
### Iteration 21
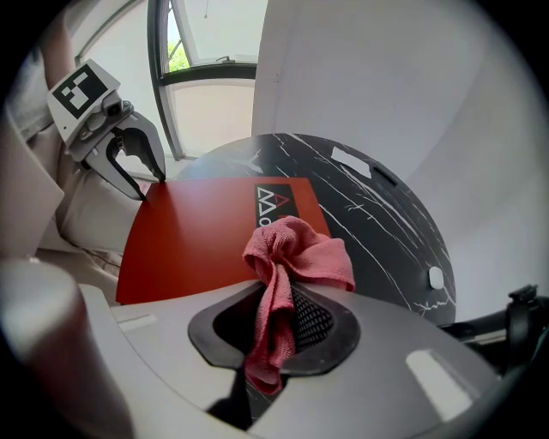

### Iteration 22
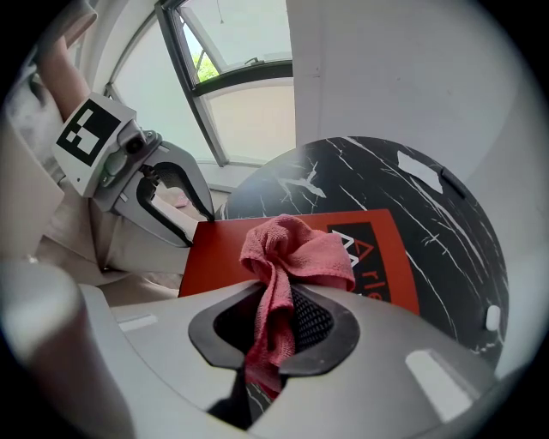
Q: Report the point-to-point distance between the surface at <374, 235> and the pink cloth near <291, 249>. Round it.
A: It's about 9 cm.
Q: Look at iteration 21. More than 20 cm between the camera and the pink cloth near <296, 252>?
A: nope
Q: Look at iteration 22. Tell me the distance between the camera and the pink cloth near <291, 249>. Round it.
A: 11 cm, roughly.
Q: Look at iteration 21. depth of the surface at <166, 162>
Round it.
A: Its depth is about 111 cm.
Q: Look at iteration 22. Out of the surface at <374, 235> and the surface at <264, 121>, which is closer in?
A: The surface at <374, 235> is closer.
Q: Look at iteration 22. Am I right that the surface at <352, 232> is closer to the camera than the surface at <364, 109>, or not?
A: yep
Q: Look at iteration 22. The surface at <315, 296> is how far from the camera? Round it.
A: Somewhere near 7 cm.
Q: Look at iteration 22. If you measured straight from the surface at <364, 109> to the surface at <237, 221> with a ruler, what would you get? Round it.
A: Approximately 62 cm.
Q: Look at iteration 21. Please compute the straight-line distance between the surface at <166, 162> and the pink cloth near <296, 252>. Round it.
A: That's roughly 167 cm.
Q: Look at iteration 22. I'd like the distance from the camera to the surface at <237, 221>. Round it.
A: It's 15 cm away.
